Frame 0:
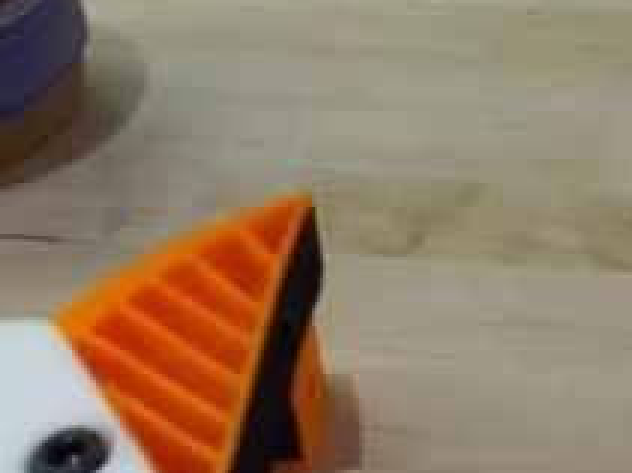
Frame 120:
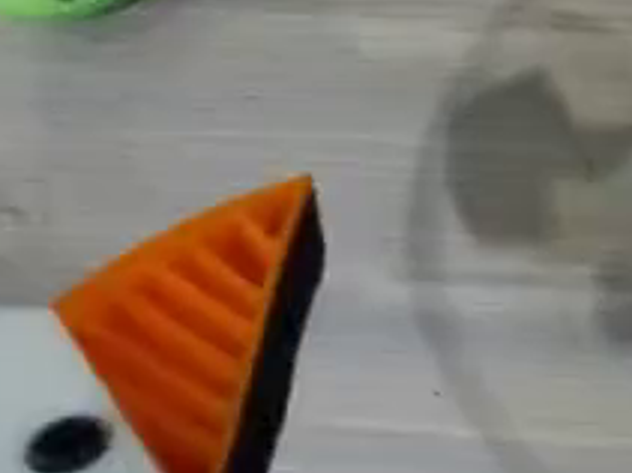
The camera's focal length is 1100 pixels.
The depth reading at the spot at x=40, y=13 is 378 mm.
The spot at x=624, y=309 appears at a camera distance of 369 mm.
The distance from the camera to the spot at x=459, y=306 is 384 mm.
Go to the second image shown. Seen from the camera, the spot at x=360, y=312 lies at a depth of 394 mm.
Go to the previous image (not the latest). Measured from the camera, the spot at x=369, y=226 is 431 mm away.
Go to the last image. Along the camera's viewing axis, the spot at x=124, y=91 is 399 mm out.
